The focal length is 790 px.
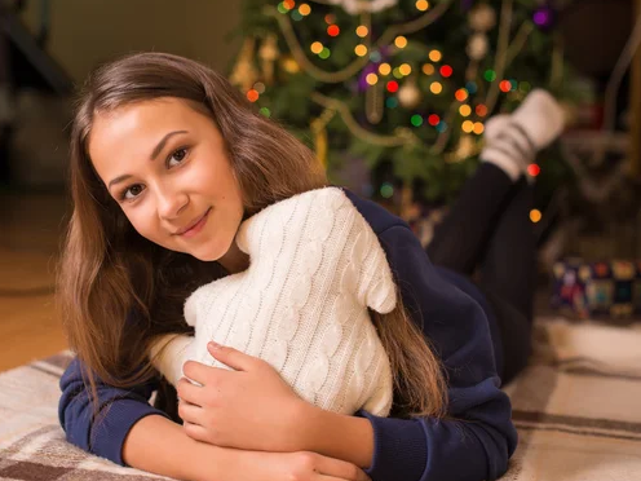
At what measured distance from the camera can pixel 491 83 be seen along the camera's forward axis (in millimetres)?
2524

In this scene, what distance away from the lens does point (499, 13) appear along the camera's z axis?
2584 millimetres

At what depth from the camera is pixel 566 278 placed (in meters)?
2.18

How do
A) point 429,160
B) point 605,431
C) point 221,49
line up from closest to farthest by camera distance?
point 605,431, point 429,160, point 221,49

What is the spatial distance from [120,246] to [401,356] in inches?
14.6

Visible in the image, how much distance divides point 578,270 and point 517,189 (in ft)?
1.92

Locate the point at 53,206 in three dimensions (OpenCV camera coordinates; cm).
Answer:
(-136, -17, 397)

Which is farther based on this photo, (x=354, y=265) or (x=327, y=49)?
(x=327, y=49)

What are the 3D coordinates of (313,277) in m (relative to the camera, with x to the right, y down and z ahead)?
(-0.01, 0.04, 0.80)

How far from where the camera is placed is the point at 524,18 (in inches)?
100

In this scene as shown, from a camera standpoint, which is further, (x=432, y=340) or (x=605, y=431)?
(x=605, y=431)

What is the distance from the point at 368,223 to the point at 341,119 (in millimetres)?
1672

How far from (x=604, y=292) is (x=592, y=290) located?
0.10 feet

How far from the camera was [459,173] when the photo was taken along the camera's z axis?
246 centimetres

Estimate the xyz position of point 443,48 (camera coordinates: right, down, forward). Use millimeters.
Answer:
(401, -624, 2574)

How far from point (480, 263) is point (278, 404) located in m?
1.01

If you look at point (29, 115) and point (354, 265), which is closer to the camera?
point (354, 265)

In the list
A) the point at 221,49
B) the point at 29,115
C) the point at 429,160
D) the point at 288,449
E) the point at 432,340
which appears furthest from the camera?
the point at 221,49

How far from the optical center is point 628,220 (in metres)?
3.09

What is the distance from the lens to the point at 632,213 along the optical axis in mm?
3077

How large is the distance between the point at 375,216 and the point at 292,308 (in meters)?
0.20

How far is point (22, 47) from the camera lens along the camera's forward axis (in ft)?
14.3

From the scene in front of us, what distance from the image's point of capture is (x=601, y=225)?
309 cm
